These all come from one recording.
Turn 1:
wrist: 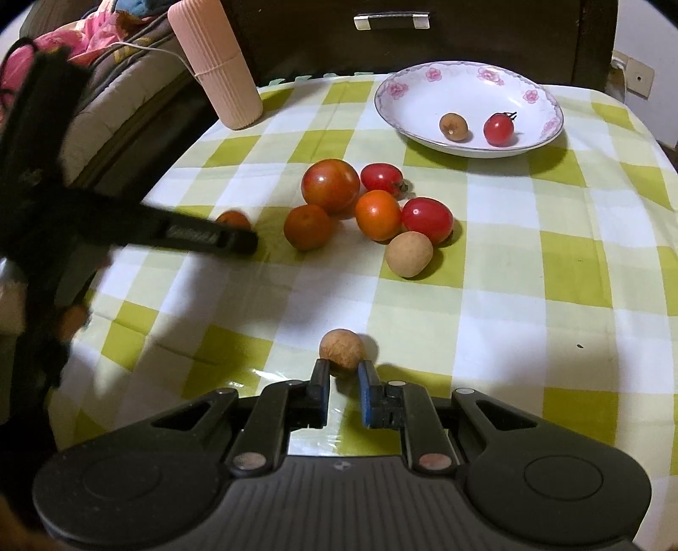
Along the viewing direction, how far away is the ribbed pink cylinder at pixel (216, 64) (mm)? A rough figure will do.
254 millimetres
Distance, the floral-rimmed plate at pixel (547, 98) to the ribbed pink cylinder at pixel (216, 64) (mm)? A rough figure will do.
345 millimetres
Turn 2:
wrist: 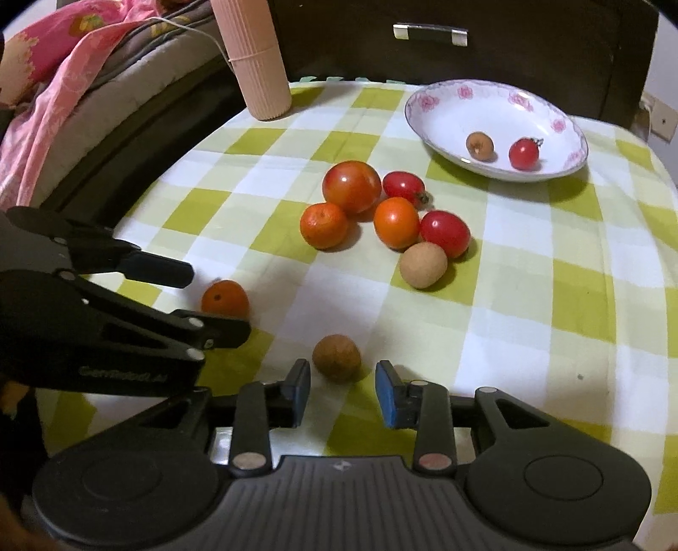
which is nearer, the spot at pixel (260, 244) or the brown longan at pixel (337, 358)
The brown longan at pixel (337, 358)
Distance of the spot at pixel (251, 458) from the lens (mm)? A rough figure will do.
58 millimetres
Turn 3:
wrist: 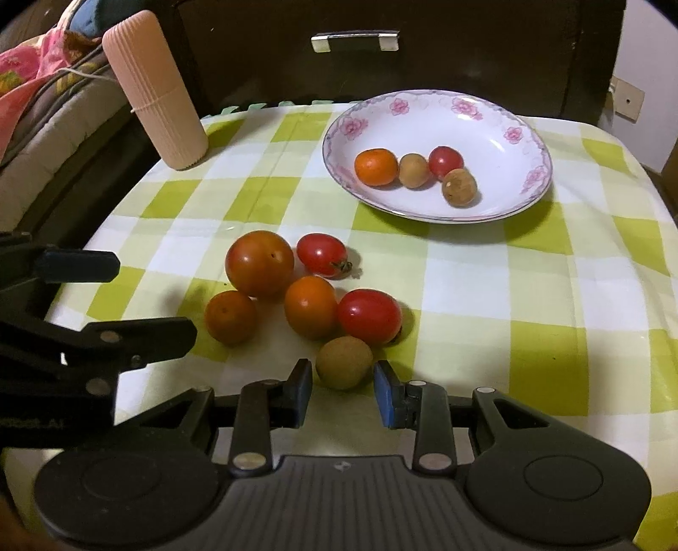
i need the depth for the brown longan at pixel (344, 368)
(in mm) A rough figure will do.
153 millimetres
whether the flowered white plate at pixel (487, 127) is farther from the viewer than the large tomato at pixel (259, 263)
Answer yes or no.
Yes
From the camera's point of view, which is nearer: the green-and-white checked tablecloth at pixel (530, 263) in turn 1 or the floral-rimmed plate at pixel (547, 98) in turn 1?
The green-and-white checked tablecloth
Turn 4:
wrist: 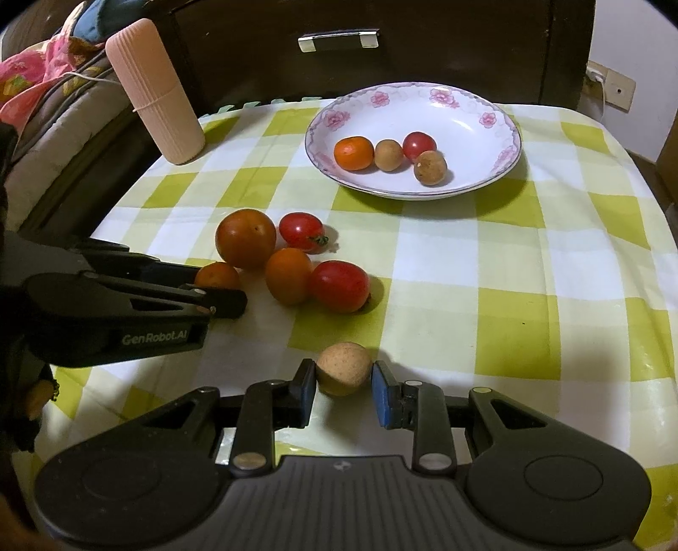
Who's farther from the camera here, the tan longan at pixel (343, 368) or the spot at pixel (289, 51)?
The spot at pixel (289, 51)
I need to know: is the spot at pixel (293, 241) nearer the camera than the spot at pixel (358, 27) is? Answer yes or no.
Yes
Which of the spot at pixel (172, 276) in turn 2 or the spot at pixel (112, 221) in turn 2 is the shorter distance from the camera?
The spot at pixel (172, 276) in turn 2
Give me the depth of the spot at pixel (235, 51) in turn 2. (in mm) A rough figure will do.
255 millimetres
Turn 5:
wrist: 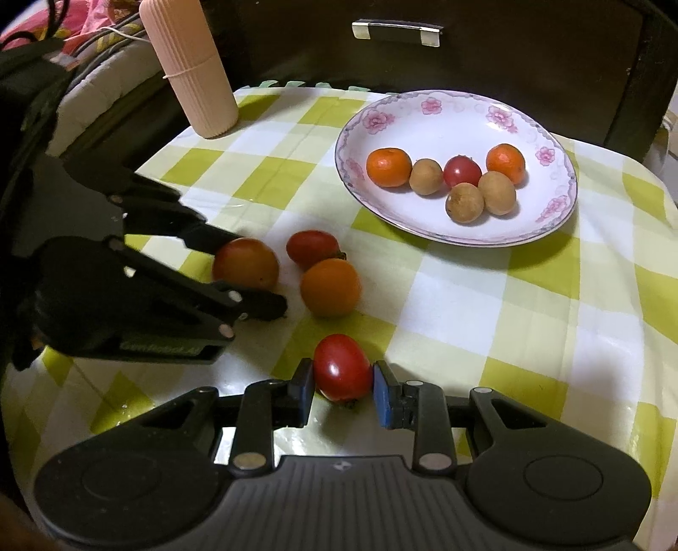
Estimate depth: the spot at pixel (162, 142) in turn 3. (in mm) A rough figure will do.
263 millimetres
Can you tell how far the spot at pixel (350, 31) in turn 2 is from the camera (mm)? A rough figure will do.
313 millimetres
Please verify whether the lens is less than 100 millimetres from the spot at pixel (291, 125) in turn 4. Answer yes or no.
No
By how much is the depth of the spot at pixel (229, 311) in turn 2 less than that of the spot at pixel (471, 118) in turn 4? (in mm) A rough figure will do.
68 millimetres
